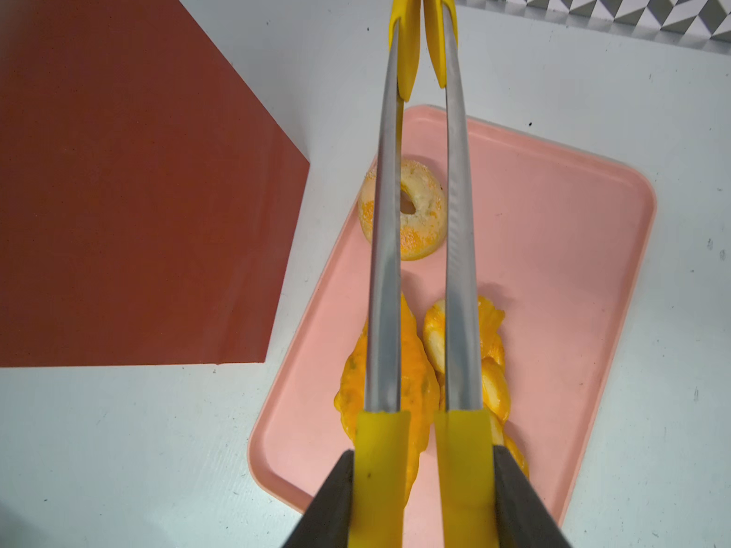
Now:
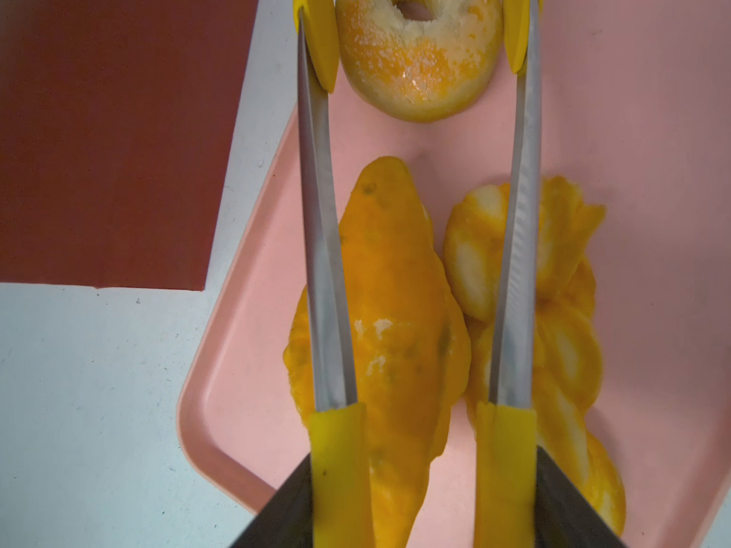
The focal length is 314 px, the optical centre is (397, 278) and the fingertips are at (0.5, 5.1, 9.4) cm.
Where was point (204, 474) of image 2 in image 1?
[266, 489]
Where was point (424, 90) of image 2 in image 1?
[407, 248]
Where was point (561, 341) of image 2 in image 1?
[488, 384]
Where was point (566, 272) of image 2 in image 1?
[488, 345]
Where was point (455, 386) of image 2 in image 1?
[431, 411]
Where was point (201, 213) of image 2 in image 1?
[269, 313]
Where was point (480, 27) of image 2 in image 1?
[436, 222]
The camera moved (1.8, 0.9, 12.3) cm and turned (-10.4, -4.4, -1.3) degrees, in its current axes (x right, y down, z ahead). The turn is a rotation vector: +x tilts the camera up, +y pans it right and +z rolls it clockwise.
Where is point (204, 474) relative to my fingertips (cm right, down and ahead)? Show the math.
In image 1: (266, 489)
Lens distortion: small
Without the rotation = (266, 489) rotated by (10.4, 4.4, 1.3) degrees = (301, 408)
Disparity in x = 301 - 204 = 97 px
Pixels from centre = 301 - 397 = -96 px
Depth = (focal length * move right - pixels from centre * move ahead) / disparity = (314 * 1.8 - (-96) * 12.3) / 97 = (565.2 - (-1180.8)) / 97 = 1746 / 97 = 18.0 cm
Right of the camera ~ -11.3 cm
Down from the camera ~ 10.6 cm
Offset = (right, down, depth) - fingertips = (-11.3, 10.6, 18.0) - (0.5, 5.1, 9.4) = (-11.8, 5.5, 8.6) cm
Between the fingers? no
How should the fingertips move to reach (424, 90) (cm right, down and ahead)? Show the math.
In image 1: (407, 248)
Lens distortion: small
Without the rotation = (407, 248) rotated by (10.4, 4.4, 1.3) degrees = (433, 189)
Disparity in y = 189 - 90 = 99 px
Pixels from centre = 189 - 278 = -89 px
Depth = (focal length * move down - pixels from centre * move ahead) / disparity = (314 * 0.9 - (-89) * 12.3) / 99 = (282.6 - (-1094.7)) / 99 = 1377.3 / 99 = 13.9 cm
Right of the camera ~ 1.2 cm
Down from the camera ~ -7.9 cm
Offset = (right, down, depth) - fingertips = (1.2, -7.9, 13.9) - (0.5, 5.1, 9.4) = (0.7, -13.0, 4.5) cm
Between the fingers? no
